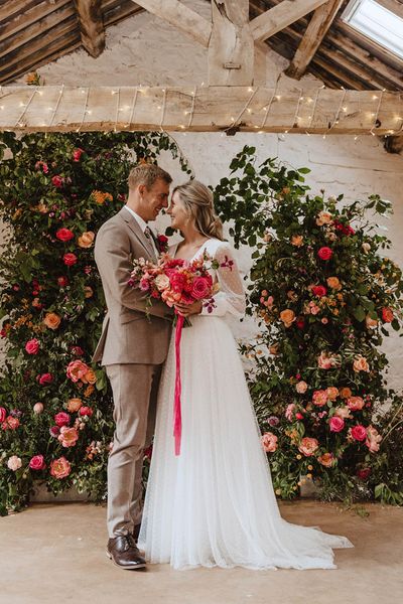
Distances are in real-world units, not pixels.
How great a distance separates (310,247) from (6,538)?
92.4 inches

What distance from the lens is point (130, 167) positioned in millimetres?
4191

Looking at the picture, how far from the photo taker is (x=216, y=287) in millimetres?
3010

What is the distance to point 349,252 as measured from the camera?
13.2 ft

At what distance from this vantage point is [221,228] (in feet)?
11.1

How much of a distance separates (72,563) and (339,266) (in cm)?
223

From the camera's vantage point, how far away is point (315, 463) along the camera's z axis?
4.04 m

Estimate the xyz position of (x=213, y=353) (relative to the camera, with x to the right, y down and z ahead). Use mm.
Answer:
(55, 247, 3180)

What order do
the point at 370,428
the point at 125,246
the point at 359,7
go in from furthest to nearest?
the point at 359,7 > the point at 370,428 > the point at 125,246

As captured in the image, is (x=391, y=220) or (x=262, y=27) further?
(x=391, y=220)

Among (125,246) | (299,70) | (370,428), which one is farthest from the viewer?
(299,70)

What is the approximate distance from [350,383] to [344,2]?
110 inches

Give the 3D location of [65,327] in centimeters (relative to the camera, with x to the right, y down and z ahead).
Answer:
(-84, 16, 416)

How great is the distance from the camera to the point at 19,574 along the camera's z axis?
9.32 feet

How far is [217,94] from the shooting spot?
3699mm

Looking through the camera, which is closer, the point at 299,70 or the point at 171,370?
the point at 171,370

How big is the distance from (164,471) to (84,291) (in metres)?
1.35

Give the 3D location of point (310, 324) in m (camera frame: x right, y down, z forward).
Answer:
(0.68, 0.14, 4.18)

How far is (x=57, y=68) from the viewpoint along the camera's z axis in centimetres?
582

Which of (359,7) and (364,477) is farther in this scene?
(359,7)

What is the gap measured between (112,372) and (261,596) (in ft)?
3.79

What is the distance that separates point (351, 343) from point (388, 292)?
1.38 feet

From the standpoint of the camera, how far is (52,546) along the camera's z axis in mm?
3260
